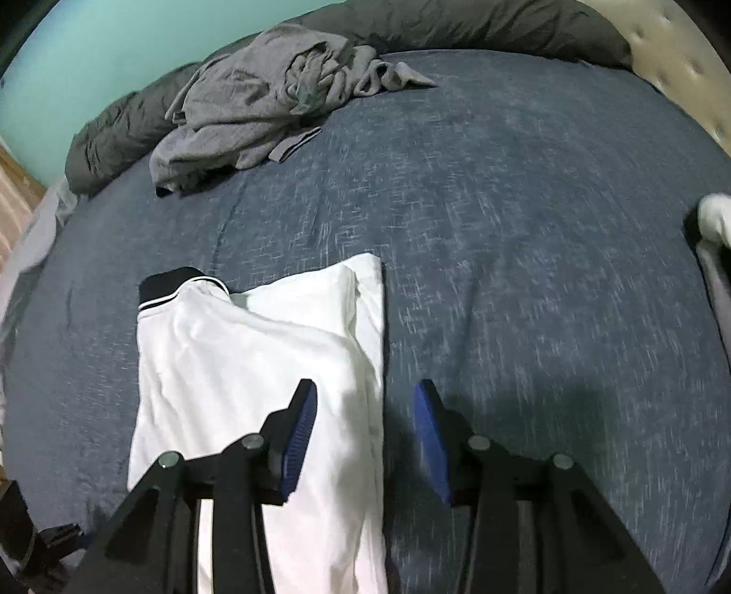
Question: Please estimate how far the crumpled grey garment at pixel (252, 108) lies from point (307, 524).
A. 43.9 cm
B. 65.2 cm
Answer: A.

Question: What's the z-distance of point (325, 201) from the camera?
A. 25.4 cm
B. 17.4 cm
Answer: A.

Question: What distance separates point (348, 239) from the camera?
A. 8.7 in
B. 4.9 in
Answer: A.

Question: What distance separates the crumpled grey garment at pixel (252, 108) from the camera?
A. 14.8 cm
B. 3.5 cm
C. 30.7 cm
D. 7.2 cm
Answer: C.

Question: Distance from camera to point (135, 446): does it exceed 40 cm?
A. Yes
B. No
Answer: B.

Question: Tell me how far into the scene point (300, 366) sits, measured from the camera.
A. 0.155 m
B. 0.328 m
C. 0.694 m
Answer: A.

